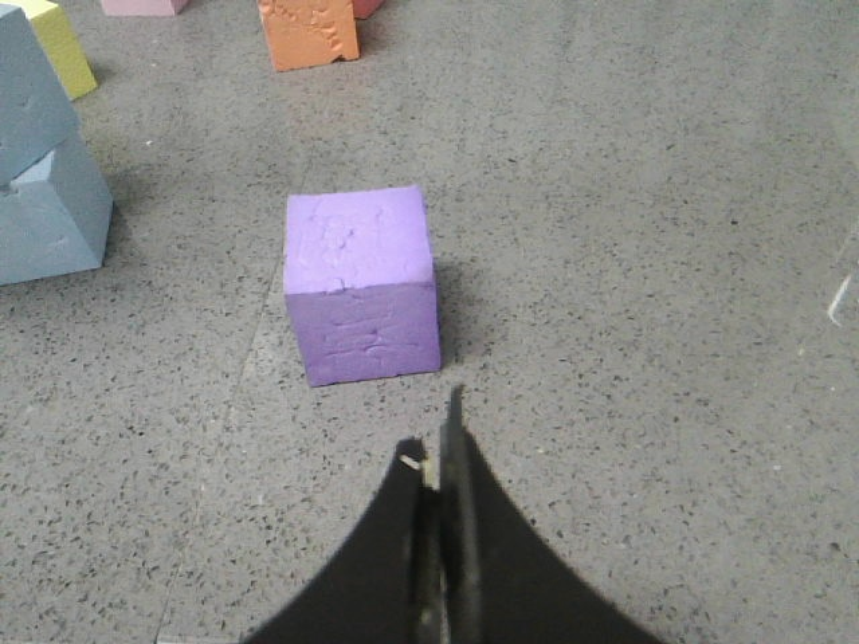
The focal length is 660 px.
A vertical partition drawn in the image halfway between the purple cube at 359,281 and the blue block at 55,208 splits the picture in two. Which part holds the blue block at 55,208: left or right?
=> left
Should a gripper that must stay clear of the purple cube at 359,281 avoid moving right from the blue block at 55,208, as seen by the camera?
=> yes
